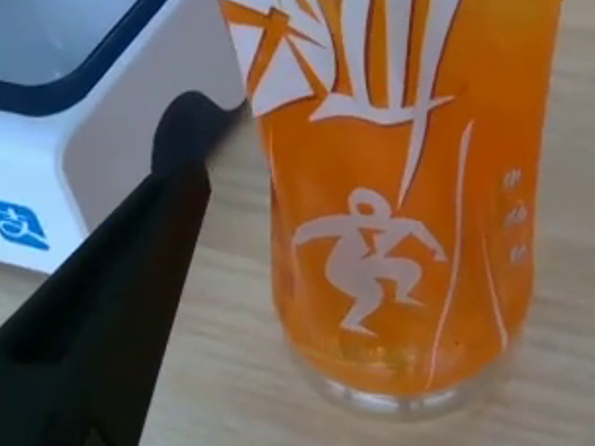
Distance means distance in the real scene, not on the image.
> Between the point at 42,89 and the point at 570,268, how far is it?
About 6.8 inches
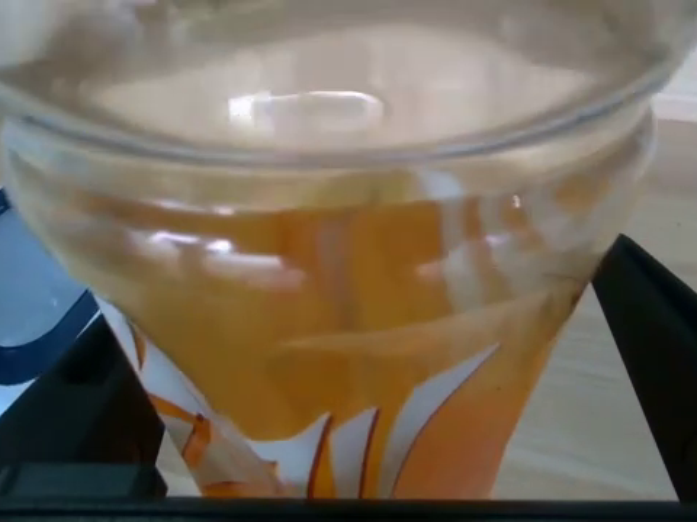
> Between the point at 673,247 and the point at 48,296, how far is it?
About 12.2 inches
